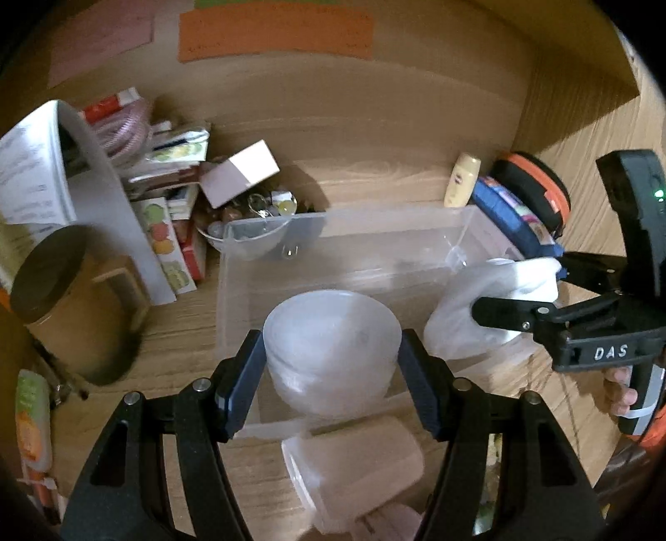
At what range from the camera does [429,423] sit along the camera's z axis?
0.068m

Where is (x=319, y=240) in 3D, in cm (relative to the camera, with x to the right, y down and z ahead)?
(-1.2, -2.6, 23.5)

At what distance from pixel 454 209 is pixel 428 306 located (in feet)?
0.350

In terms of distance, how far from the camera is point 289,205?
0.251m

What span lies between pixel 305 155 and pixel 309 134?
0.028m

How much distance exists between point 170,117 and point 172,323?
21.5 centimetres

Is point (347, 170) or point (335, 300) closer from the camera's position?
point (335, 300)

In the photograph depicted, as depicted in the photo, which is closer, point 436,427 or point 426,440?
point 436,427

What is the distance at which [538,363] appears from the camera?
0.656ft

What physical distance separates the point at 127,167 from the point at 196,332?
15.4 centimetres

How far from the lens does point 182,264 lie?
209mm

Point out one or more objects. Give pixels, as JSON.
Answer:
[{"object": "clear plastic bin", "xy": [416, 221]}, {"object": "brown mug", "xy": [70, 299]}]

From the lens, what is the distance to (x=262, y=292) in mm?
243

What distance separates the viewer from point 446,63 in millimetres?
235

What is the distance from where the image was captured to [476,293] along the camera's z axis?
0.144 m

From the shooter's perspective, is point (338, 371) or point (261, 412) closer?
point (338, 371)

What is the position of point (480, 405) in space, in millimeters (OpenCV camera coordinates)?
(45, 42, 60)

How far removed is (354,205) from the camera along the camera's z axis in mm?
364
